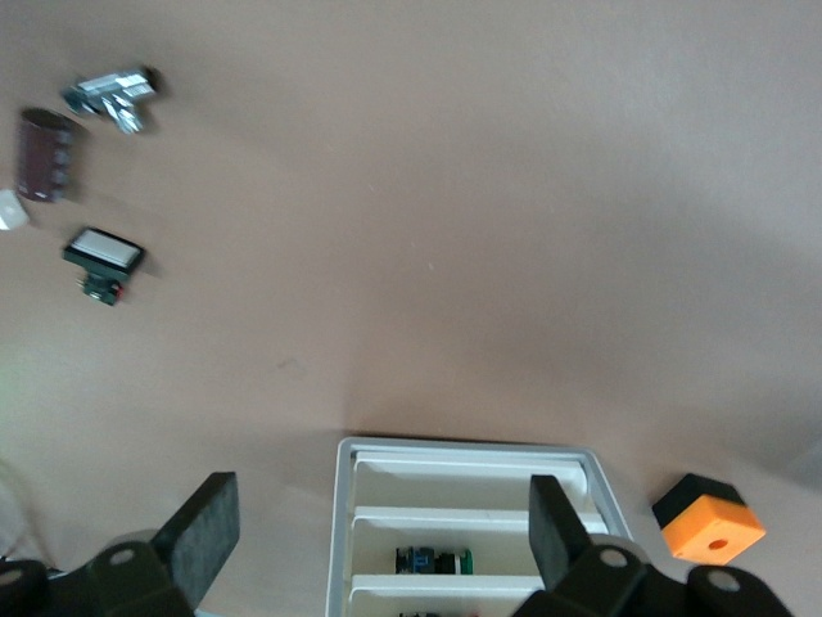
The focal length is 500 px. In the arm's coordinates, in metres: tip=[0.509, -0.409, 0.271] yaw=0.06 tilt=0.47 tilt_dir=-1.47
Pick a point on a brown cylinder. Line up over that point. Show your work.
Brown cylinder: at (44, 140)
Going straight down, the gripper lands at: (392, 206)
Error right in the image: about -0.241 m
Error up in the image: about 0.063 m
Image right, in the arm's axes = (cos(yaw), sin(yaw)) = (cos(0.06), sin(0.06)) = (0.998, 0.060)
Image up, in the arm's axes = (-sin(yaw), cos(yaw)) = (-0.060, 0.998)
Move = error right * image right + error up * image up = -0.241 * (0.998, 0.060) + 0.063 * (-0.060, 0.998) = (-0.244, 0.048) m
Target = tip + move = (0.509, -0.409) + (-0.244, 0.048) = (0.265, -0.361) m
Length of the move = sqrt((-0.244)^2 + 0.048^2) = 0.249 m
Lined up to begin with (within 0.02 m)? 0.249 >= 0.02, so no
